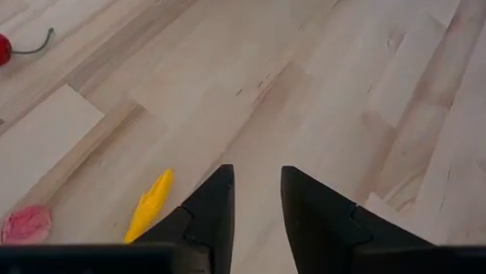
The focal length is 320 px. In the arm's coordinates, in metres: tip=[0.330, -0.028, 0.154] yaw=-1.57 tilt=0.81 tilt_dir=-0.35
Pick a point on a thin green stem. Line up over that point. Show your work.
Thin green stem: at (16, 51)
Where the gripper would land: (174, 228)
Offset right in the image ≈ -0.137 m
Offset up in the image ≈ 0.131 m
Image right, in the arm's axes = (cos(yaw), sin(yaw)) = (cos(-1.57), sin(-1.57)) = (0.001, -1.000)
Image up, in the arm's axes = (-sin(yaw), cos(yaw)) = (1.000, 0.001)
Move = offset right × image right + offset up × image up = -0.137 × (0.001, -1.000) + 0.131 × (1.000, 0.001) = (0.131, 0.137) m
New position = tip + move = (0.330, -0.028) + (0.131, 0.137) = (0.461, 0.109) m
Length of the move = √(0.131² + 0.137²) = 0.190 m
Already lined up (within 0.02 m)? 0.190 ≥ 0.02, so no
